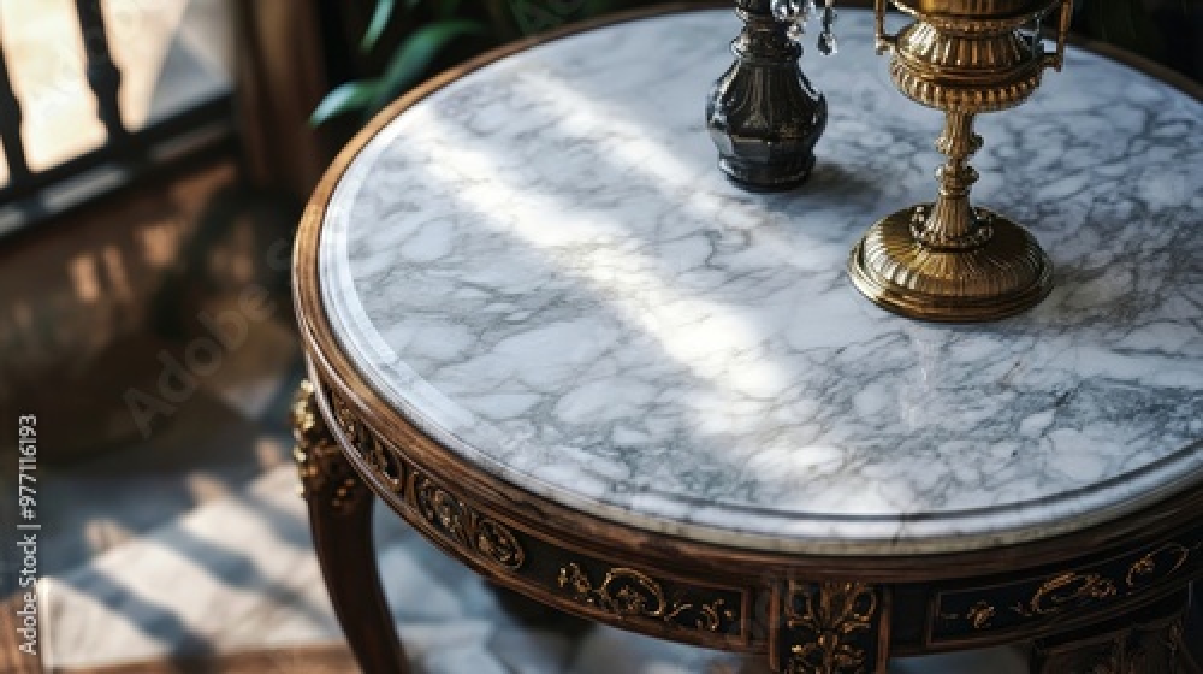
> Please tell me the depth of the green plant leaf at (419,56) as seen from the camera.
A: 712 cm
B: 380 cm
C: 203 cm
C
